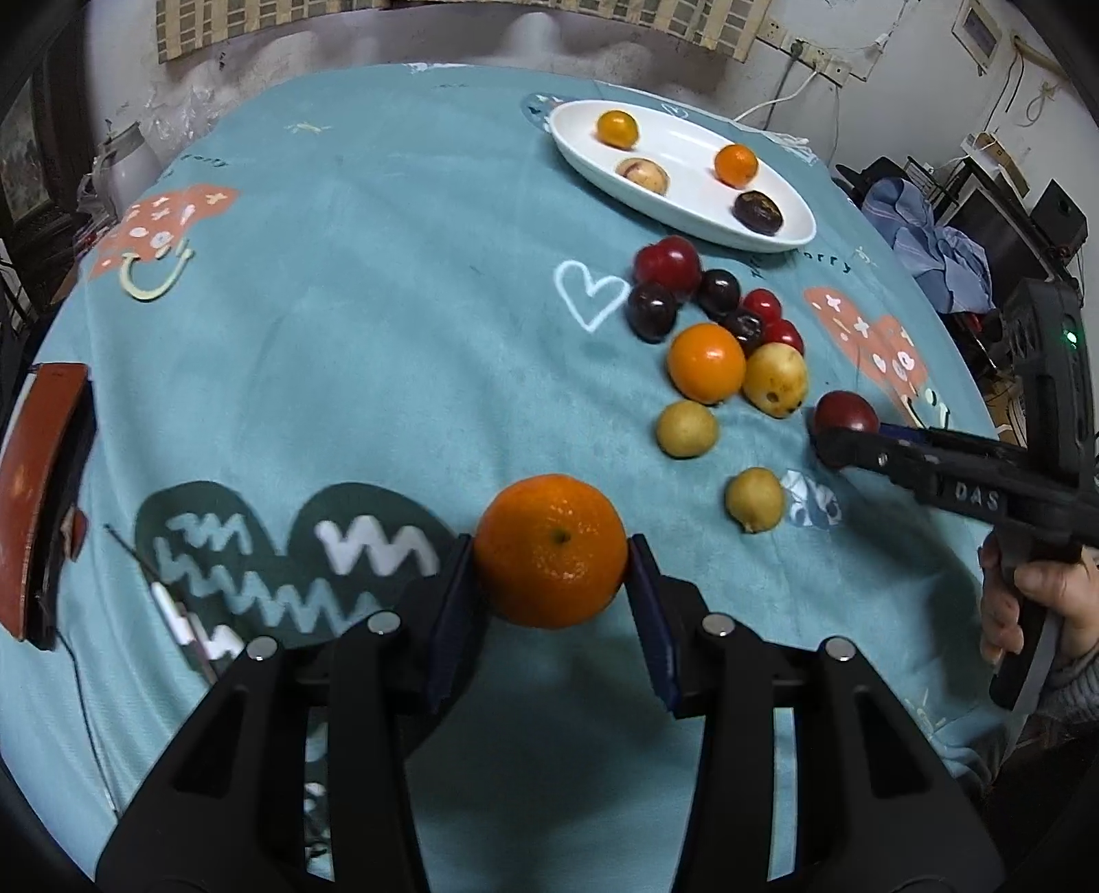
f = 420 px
Operator: Farther one, the yellow-brown round fruit near [776, 376] or the small orange fruit near [551, 538]?
A) the yellow-brown round fruit
B) the small orange fruit
Robot: A)
Operator: What distance is the white oval plate from the camera at?
A) 35.6 cm
B) 65.0 cm
C) 118.7 cm
Robot: A)
Operator: Is the small orange fruit near [551, 538]'s width under 6.6 cm?
A) Yes
B) No
Robot: A)
